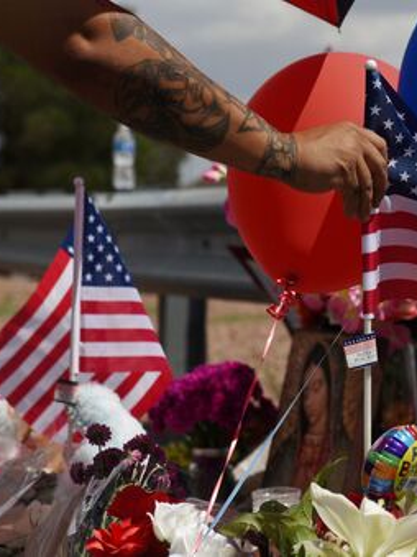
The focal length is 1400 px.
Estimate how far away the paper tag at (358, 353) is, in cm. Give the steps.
Edges: (359, 333), (359, 368)
Physical size ~ 7.1 cm
Size in the image = 368 - 333 = 35 px
Distance from the camera = focal length * physical size / size in the image = 1400 * 7.1 / 35 = 284.0 cm
